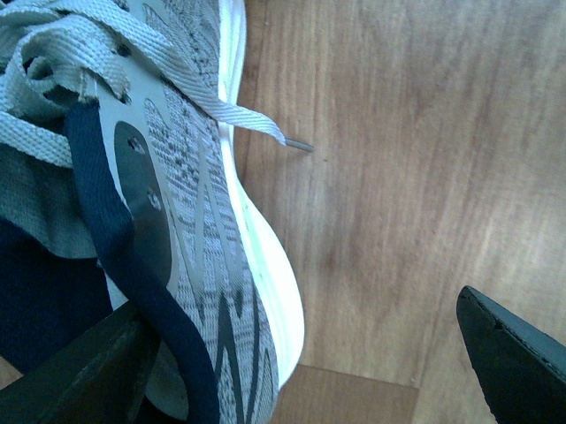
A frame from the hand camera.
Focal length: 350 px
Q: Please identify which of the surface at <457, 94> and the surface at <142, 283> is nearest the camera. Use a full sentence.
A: Comparing how far the surface at <457, 94> and the surface at <142, 283> are from the camera, the nearer is the surface at <142, 283>.
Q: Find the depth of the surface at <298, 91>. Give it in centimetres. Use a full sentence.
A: The estimated depth of the surface at <298, 91> from the camera is 16.1 cm.
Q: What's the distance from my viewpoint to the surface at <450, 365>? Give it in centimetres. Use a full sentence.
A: Looking through the camera, the surface at <450, 365> is about 17.6 cm away.
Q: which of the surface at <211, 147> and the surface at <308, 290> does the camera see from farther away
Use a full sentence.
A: Seen from the camera, of the surface at <211, 147> and the surface at <308, 290> the further one is the surface at <308, 290>.
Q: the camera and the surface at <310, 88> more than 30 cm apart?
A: no
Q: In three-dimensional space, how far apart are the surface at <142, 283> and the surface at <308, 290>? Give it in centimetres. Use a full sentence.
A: The distance from the surface at <142, 283> to the surface at <308, 290> is 11.5 cm.
